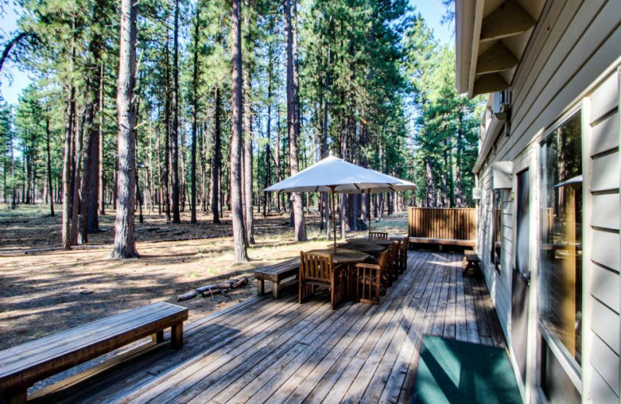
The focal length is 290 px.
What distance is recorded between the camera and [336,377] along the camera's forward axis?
2840mm

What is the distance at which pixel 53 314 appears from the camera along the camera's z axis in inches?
180

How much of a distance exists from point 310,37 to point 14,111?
120 ft

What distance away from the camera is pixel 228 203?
3616cm

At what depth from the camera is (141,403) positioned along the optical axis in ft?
8.04

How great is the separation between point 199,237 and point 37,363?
11.5 meters

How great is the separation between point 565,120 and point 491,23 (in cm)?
140

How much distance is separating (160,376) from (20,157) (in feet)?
176

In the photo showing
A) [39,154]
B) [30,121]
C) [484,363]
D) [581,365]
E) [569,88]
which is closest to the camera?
[581,365]

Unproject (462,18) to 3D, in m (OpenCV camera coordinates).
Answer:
(1.09, -1.32, 2.11)

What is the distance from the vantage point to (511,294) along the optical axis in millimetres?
3330

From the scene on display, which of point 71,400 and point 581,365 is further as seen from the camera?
point 71,400

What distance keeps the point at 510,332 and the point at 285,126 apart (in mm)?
28753

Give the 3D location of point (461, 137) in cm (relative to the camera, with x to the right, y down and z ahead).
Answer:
(1127, -484, 2189)

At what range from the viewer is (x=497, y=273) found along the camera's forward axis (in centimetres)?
464

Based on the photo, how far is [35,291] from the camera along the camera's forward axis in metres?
5.55

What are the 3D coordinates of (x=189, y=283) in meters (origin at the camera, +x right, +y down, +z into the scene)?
(-2.60, 1.75, 6.32)

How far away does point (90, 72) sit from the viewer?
372 inches

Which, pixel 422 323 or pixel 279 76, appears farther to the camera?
pixel 279 76

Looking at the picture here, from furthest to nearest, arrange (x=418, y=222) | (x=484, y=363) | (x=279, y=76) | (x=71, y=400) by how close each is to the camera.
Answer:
(x=279, y=76)
(x=418, y=222)
(x=484, y=363)
(x=71, y=400)

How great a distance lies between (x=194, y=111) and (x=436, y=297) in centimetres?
1669

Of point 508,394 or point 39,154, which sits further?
point 39,154

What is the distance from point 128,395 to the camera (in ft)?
8.36
